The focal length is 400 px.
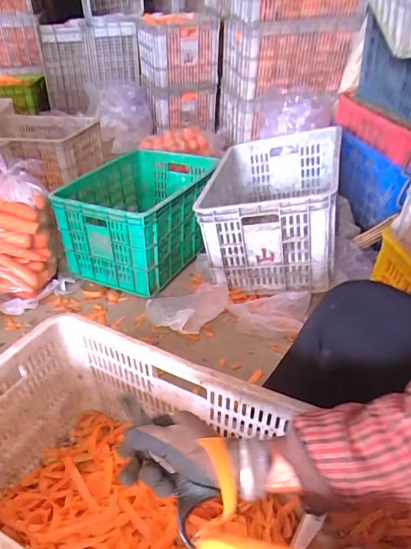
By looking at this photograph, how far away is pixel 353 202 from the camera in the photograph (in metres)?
1.463

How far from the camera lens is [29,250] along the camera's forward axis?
1.149m

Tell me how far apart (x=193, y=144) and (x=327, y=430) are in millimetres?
1606

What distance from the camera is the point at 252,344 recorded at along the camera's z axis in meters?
1.029

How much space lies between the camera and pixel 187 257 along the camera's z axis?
53.39 inches

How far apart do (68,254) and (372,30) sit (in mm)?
1160

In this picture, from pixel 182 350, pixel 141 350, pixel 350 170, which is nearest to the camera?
pixel 141 350

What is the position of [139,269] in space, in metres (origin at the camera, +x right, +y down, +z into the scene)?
(-0.195, 0.000, 1.155)

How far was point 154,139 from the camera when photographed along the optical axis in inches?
70.06

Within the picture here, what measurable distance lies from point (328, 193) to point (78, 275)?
0.769 meters

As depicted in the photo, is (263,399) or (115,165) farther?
(115,165)

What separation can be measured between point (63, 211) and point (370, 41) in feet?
3.532

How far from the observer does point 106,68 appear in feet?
8.786

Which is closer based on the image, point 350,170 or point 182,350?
point 182,350

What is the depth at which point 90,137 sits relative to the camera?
6.191 feet

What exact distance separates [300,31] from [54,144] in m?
1.105

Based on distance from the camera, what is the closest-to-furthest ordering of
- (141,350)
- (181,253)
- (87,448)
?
(141,350) → (87,448) → (181,253)

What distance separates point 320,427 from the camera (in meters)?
0.342

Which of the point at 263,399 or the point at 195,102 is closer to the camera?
the point at 263,399

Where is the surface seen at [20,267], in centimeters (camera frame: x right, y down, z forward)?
(-54.3, -1.1, 113.9)

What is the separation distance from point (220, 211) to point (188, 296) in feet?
0.858

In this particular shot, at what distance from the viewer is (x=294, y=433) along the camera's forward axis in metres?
0.347

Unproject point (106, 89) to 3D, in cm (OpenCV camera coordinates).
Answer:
(-61.6, -106.0, 265.1)
